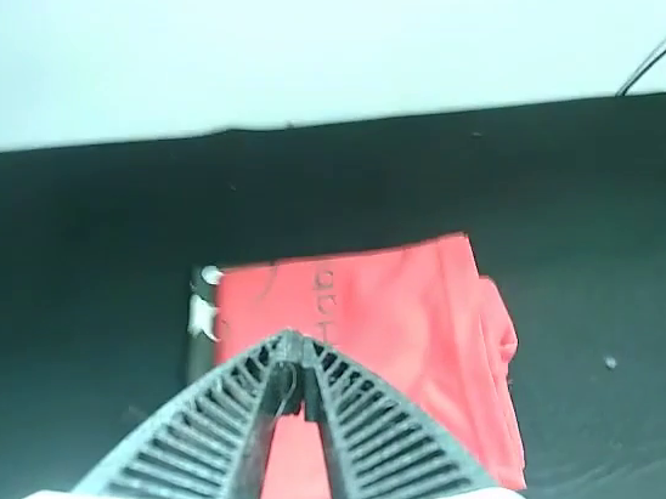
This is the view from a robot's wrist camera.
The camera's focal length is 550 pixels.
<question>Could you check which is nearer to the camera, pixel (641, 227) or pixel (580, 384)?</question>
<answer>Pixel (580, 384)</answer>
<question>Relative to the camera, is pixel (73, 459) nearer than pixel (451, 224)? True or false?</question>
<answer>True</answer>
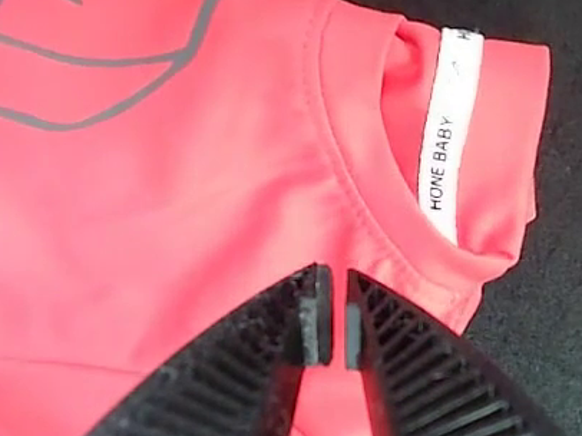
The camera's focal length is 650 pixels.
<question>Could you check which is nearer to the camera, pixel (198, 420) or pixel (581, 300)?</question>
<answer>Pixel (198, 420)</answer>
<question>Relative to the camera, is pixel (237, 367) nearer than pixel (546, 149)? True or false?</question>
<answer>True</answer>
